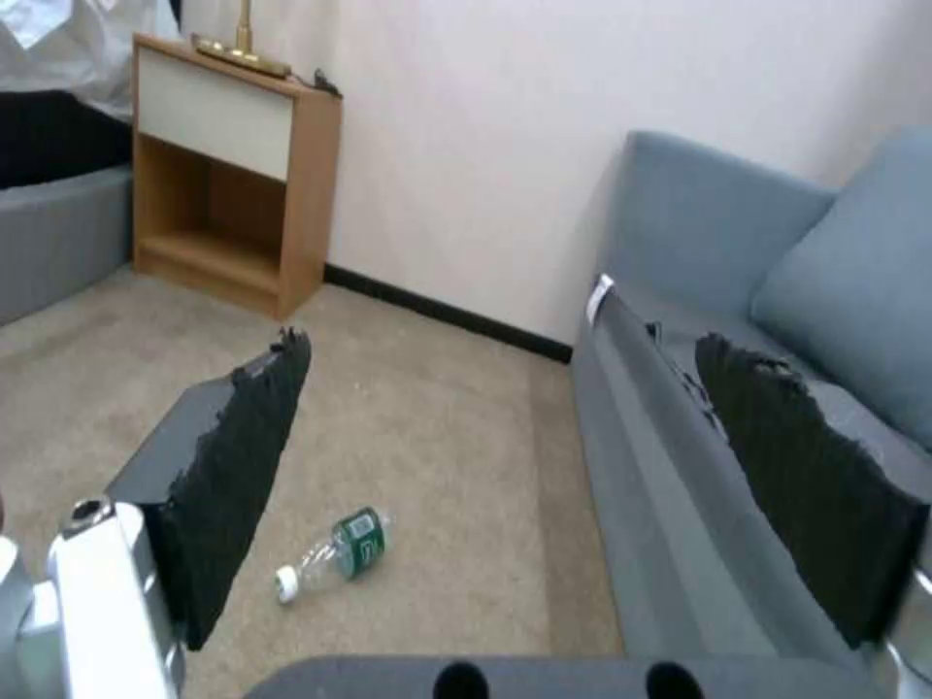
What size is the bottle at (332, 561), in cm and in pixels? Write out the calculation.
Physical size ≈ 21.4 cm
Opposite edges: (280, 603), (389, 516)
Apparent size = √((389 − 280)² + (603 − 516)²) = 139 px
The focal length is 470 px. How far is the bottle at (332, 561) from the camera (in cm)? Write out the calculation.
Distance = focal length × physical size / apparent size = 470 × 21.4 / 139 = 72.4 cm
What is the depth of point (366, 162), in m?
1.441
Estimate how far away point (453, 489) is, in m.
0.900
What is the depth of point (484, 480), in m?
0.949
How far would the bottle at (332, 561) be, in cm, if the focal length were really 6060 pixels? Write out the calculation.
Distance = focal length × physical size / apparent size = 6060 × 21.4 / 139 = 933.0 cm
